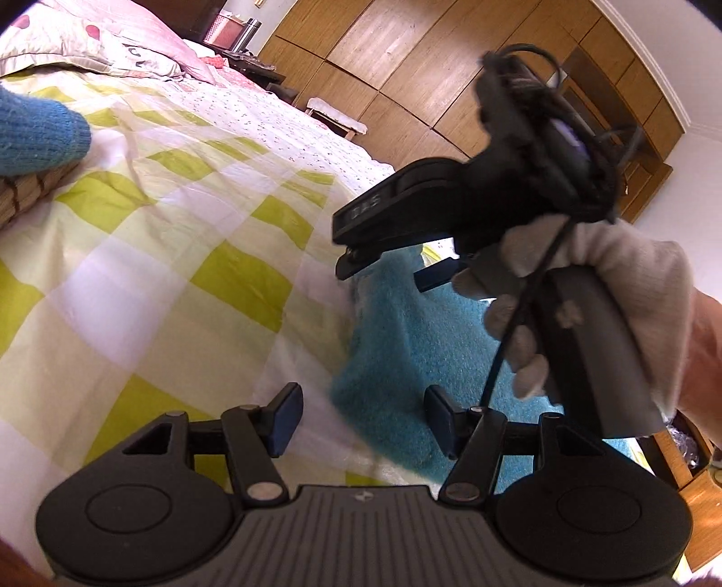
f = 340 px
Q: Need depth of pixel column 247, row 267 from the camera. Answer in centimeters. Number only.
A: 19.4
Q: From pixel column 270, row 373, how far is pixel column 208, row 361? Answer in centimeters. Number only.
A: 3.1
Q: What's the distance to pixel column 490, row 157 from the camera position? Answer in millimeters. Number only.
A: 126
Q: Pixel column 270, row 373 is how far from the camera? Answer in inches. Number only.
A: 6.2
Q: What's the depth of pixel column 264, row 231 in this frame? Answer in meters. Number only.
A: 0.241
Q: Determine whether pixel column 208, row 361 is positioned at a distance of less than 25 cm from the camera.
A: yes
